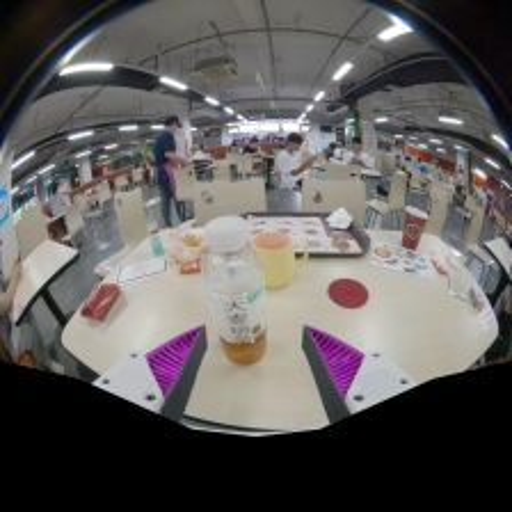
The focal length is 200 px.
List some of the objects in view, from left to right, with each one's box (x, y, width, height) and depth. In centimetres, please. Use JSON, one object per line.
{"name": "red packet", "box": [80, 283, 41, 39], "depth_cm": 33.3}
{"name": "beige chair", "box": [94, 187, 55, 90], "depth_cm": 115.0}
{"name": "crumpled food wrapper", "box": [165, 219, 41, 46], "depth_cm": 49.3}
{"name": "beige chair", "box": [174, 167, 23, 55], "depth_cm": 208.6}
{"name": "beige chair", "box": [194, 178, 73, 48], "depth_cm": 90.7}
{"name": "clear plastic bottle", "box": [203, 217, 64, 146], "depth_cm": 18.5}
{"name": "brown serving tray", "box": [242, 213, 128, 45], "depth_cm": 58.2}
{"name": "sticker sheet", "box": [247, 217, 116, 37], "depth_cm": 60.9}
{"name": "yellow mug", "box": [251, 233, 58, 55], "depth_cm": 36.8}
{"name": "beige chair", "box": [302, 178, 64, 48], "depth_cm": 85.5}
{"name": "beige chair", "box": [325, 165, 36, 16], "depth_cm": 170.7}
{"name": "crumpled white napkin", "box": [327, 208, 25, 21], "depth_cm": 64.7}
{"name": "red round coaster", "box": [329, 279, 39, 30], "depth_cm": 37.5}
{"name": "beige chair", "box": [366, 171, 41, 58], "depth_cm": 164.9}
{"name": "sticker sheet", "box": [373, 242, 61, 37], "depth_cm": 48.0}
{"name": "red paper cup", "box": [402, 206, 28, 45], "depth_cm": 46.0}

